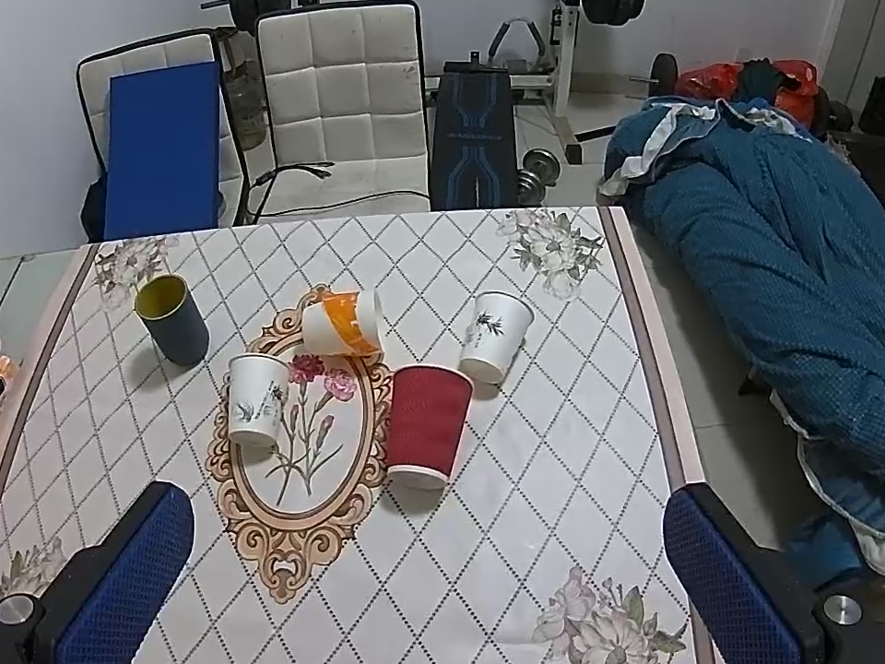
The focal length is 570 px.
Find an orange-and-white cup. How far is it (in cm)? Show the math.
Location: (341, 324)
Endpoints: (302, 322), (380, 322)
Size in pixels = 380 - 302 = 78 px
Physical size ≈ 9.2 cm
Depth = focal length * physical size / size in pixels = 570 * 9.2 / 78 = 67.2 cm
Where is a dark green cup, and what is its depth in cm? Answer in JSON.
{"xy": [167, 311], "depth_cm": 65.8}
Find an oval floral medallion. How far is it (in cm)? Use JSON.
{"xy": [290, 503], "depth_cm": 57.6}
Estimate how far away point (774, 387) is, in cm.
115.1
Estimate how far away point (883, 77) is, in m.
2.19
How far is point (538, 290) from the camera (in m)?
0.75
